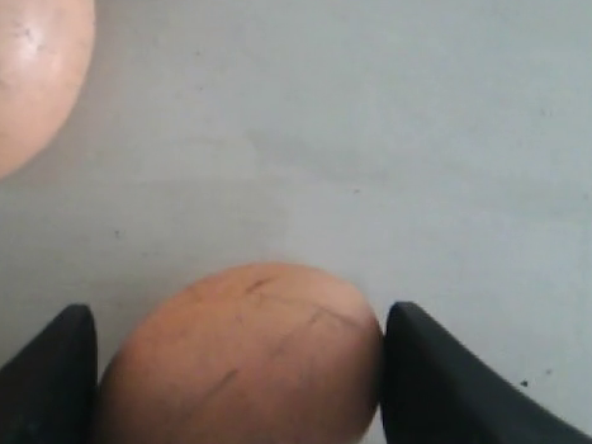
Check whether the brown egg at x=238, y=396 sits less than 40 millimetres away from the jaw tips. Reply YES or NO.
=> YES
